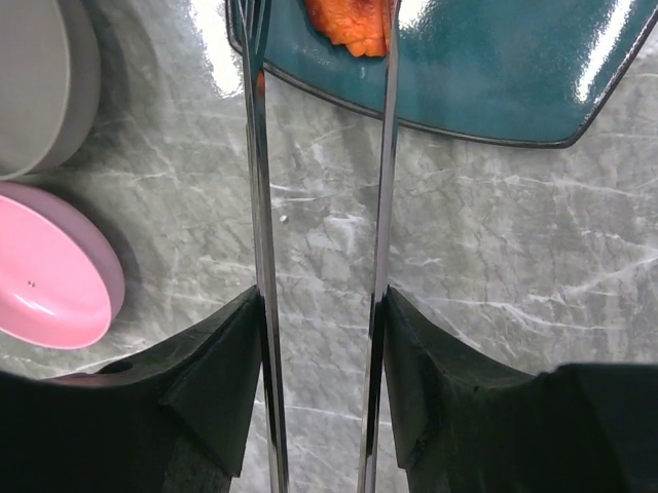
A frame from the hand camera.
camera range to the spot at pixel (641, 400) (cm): 3.2
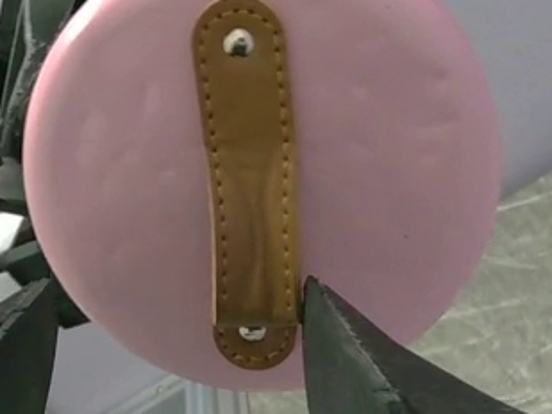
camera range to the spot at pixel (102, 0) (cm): 14.0
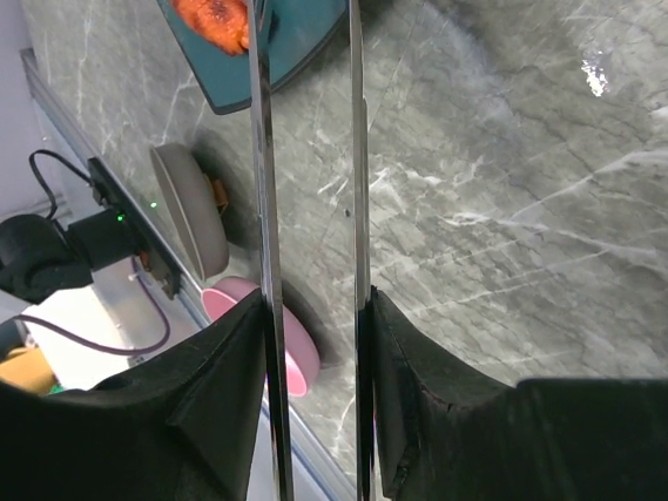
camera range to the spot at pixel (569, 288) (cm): 17.6
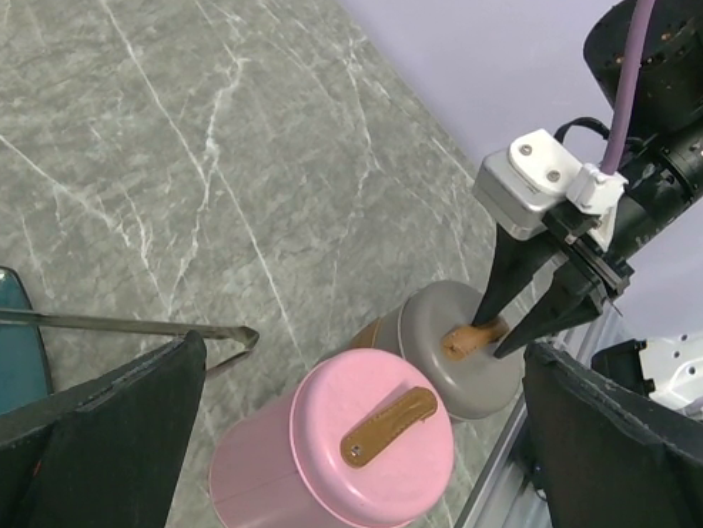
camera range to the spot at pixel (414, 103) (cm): 81.3
